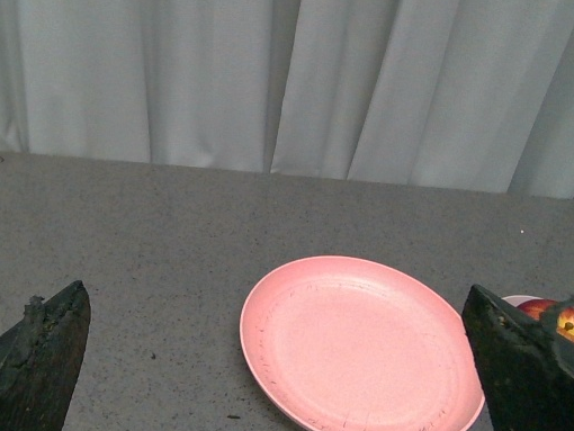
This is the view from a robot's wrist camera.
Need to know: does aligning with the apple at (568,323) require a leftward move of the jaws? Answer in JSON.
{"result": false}

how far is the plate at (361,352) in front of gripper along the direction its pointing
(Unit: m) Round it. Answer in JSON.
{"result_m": 0.23}

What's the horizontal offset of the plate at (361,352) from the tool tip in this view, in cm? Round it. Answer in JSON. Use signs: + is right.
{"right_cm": 12}

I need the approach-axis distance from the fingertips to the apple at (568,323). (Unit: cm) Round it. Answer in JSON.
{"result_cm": 21}

